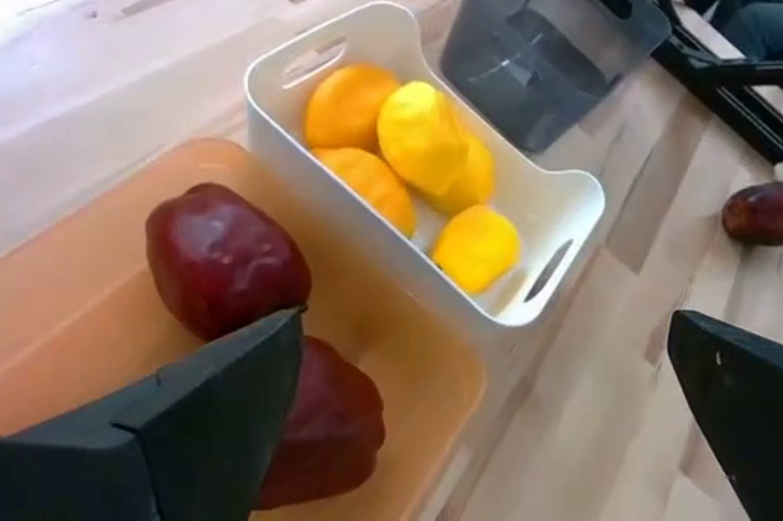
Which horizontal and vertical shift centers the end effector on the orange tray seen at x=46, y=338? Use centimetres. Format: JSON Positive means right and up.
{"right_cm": -20.2, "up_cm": -6.4}

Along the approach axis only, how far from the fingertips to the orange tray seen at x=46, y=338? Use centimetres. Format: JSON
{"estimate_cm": 10.8}

